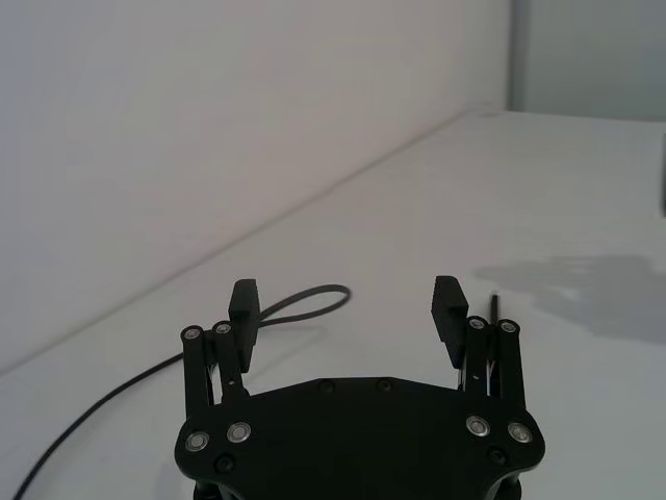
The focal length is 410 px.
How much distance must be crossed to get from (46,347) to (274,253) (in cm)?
24.1

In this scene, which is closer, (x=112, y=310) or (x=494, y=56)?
(x=112, y=310)

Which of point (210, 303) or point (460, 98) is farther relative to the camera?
point (460, 98)

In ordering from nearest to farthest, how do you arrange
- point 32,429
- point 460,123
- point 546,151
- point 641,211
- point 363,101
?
1. point 32,429
2. point 641,211
3. point 546,151
4. point 363,101
5. point 460,123

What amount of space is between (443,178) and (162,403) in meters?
0.413

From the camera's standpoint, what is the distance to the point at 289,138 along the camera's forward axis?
514mm

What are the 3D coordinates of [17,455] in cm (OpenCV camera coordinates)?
(-23.0, 14.9, 29.7)

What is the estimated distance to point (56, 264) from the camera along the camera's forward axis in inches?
14.58

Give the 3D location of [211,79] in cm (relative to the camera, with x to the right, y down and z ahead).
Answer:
(-12.4, -17.7, 42.0)

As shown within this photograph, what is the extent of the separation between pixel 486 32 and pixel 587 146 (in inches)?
14.27

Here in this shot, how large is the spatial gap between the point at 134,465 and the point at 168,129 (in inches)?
11.69

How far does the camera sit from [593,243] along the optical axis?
356mm

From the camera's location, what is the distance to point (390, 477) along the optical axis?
89 mm

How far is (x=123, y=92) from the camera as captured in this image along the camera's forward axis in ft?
1.200

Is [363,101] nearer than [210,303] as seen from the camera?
No

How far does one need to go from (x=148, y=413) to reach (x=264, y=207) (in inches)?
11.10

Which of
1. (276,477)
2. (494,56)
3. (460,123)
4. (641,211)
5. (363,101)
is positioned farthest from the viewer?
(494,56)

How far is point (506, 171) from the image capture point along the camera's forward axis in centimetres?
50.6

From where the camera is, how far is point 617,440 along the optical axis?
8.77 inches

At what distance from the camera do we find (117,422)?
306 mm

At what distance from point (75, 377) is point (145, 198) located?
17.6 centimetres

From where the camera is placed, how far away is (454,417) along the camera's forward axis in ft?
0.332

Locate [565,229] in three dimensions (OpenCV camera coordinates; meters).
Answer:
(0.219, -0.021, 0.381)
